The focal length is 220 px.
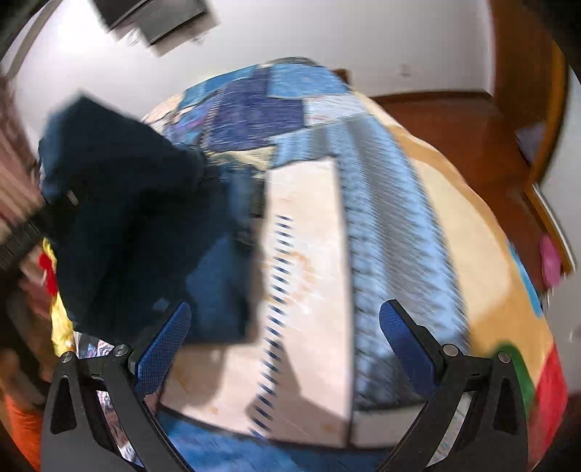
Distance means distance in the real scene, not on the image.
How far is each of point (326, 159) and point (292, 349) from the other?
0.223m

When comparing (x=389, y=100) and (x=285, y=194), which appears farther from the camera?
(x=389, y=100)

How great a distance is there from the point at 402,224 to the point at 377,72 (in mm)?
1463

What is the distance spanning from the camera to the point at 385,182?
0.204 m

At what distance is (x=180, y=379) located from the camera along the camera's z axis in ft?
0.520

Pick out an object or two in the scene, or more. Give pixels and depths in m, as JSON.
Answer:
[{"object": "patchwork bedspread", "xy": [309, 236], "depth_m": 0.207}]

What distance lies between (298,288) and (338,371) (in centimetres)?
7.5

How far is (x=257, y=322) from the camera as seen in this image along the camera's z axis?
173 millimetres

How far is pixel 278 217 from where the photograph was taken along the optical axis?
23.3 cm

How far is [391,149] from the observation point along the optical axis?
0.230m

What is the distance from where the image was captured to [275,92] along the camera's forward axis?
0.458m

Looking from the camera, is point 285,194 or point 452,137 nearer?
point 285,194

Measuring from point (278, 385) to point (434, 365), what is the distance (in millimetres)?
117

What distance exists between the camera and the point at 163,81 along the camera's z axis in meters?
0.994

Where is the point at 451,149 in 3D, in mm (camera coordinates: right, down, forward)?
(888, -479, 852)

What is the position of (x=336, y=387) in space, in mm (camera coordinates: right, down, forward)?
(38, 102, 127)

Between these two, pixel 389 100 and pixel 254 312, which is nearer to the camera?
pixel 254 312

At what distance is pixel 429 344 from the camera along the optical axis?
0.066m
